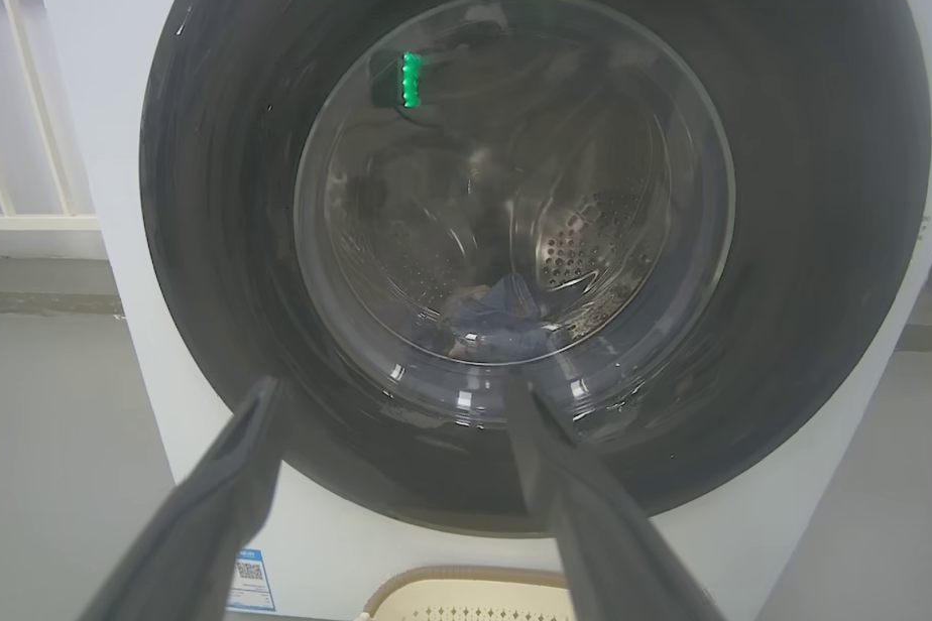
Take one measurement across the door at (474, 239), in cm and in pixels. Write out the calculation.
True size ≈ 45.9 cm
Edge pixels: (148, 239), (916, 239)
Size in the image = 916 - 148 = 768 px
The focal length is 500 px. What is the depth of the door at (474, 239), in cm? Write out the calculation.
Distance = focal length * true size / size in the image = 500 * 45.9 / 768 = 29.9 cm
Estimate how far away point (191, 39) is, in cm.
26.4
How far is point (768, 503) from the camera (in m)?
0.41
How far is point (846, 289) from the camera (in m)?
0.30
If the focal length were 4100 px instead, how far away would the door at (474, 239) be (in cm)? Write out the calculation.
Distance = focal length * true size / size in the image = 4100 * 45.9 / 768 = 245.0 cm
